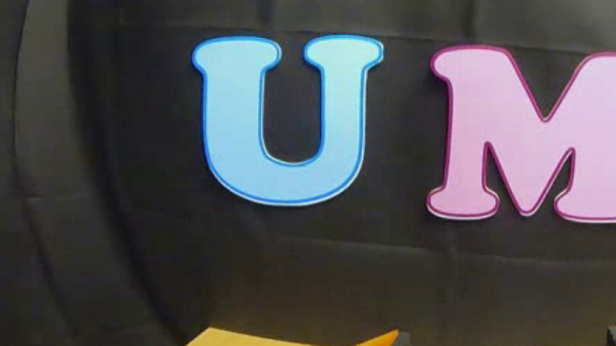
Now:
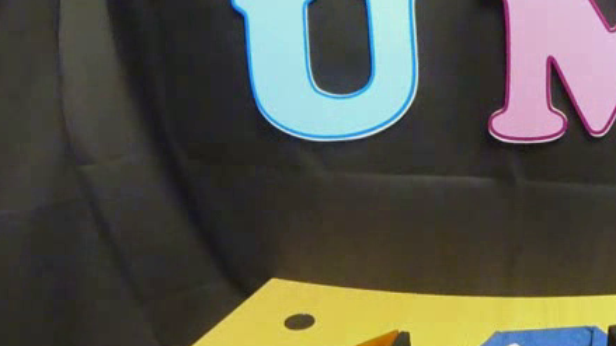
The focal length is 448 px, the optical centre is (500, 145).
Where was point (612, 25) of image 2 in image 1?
[545, 116]
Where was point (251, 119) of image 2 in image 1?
[201, 177]
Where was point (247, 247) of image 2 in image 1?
[185, 296]
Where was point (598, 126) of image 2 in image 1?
[527, 206]
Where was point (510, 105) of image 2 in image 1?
[447, 184]
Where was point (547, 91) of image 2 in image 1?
[483, 173]
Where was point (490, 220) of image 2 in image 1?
[422, 287]
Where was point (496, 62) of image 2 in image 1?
[437, 144]
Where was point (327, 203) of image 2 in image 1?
[268, 263]
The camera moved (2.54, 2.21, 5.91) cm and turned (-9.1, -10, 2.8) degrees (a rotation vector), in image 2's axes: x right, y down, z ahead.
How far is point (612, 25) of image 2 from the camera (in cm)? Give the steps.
Same point in image 1: (545, 116)
Lens distortion: too large to triangulate
Estimated depth ≈ 60.3 cm
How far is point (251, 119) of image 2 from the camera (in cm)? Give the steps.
Same point in image 1: (201, 177)
Lens distortion: too large to triangulate
Estimated depth ≈ 68.2 cm
